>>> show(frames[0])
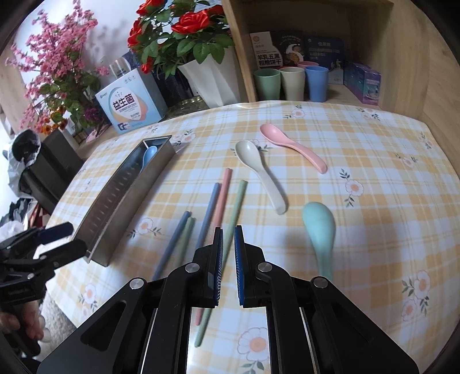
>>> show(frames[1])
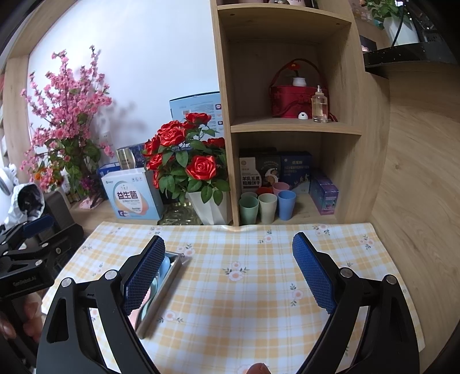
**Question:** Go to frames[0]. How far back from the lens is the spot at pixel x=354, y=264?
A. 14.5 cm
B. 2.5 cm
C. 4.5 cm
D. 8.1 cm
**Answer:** A

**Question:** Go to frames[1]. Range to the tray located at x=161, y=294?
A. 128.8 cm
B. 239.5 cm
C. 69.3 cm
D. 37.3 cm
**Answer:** D

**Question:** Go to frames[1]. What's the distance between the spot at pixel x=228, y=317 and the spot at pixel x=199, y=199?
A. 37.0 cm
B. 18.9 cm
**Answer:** A

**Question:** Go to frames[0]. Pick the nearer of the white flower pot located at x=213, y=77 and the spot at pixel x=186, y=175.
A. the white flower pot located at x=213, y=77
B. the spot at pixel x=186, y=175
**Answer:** B

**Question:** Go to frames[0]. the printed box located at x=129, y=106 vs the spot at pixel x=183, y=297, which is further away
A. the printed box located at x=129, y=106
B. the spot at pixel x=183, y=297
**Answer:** A

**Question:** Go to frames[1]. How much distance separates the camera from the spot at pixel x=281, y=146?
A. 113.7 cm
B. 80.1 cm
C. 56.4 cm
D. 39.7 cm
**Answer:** B

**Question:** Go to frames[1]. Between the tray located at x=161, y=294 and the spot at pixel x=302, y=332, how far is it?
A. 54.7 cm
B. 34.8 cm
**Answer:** B

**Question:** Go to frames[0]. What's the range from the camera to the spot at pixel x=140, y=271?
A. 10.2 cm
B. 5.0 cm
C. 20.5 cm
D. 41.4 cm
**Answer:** C

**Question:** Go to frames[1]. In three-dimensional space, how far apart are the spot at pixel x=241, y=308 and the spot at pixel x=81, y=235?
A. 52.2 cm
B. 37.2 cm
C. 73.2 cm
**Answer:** B

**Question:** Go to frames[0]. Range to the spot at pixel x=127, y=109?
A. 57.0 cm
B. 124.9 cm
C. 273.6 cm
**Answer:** A

